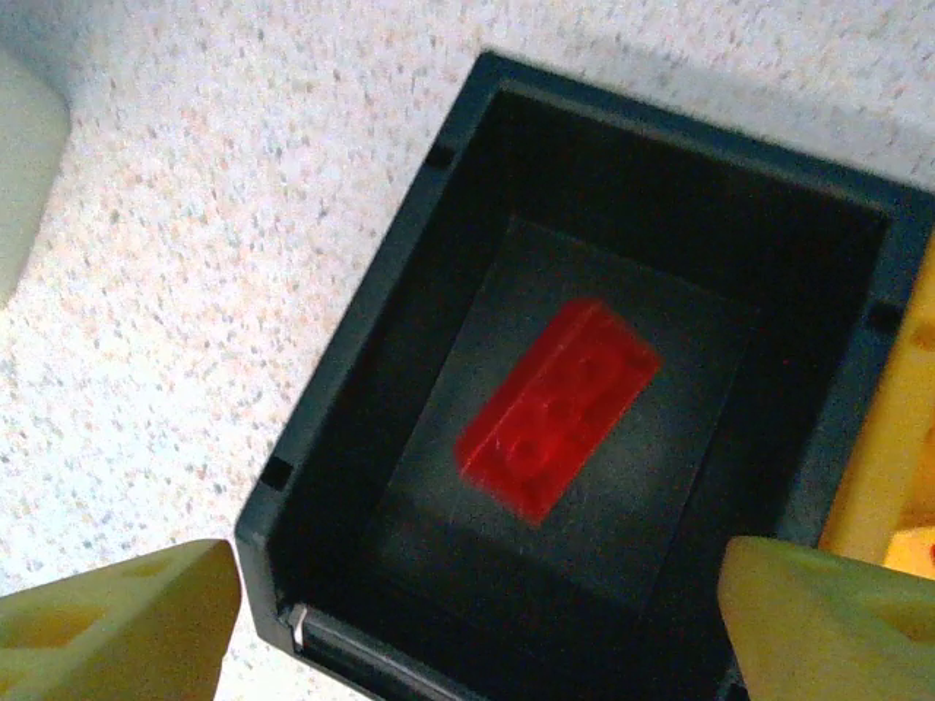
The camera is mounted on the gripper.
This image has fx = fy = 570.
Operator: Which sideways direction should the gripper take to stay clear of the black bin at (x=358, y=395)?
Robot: right
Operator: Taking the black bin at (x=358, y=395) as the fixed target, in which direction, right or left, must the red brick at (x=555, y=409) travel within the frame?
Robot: left
